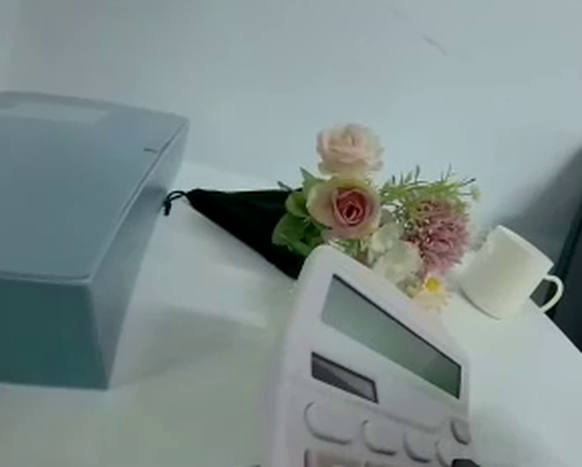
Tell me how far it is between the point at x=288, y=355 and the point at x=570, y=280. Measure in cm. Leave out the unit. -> 67.8
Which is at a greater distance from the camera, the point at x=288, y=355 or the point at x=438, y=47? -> point at x=438, y=47
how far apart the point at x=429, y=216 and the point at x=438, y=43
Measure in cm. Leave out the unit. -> 38.8
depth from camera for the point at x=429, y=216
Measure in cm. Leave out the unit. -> 19.6
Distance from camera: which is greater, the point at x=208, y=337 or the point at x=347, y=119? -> point at x=347, y=119
